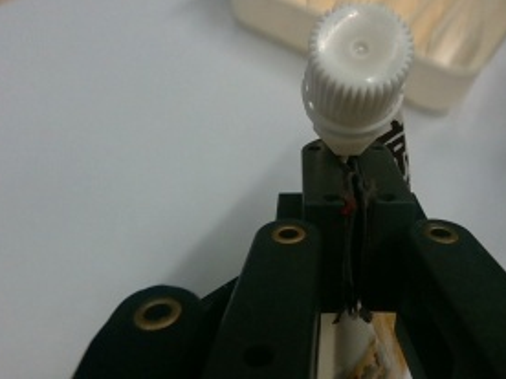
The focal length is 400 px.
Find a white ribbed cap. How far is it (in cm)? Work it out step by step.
Position in the image: (362, 46)
Edges: (344, 153), (369, 3)
Size in pixels = √((369 - 344)² + (153 - 3)²) = 152 px
Actual size ≈ 3.5 cm
Distance from the camera = focal length · actual size / size in pixels = 400 · 3.5 / 152 = 9.2 cm
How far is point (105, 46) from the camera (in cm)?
32.7
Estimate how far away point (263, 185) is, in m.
0.257
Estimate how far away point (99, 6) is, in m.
0.361
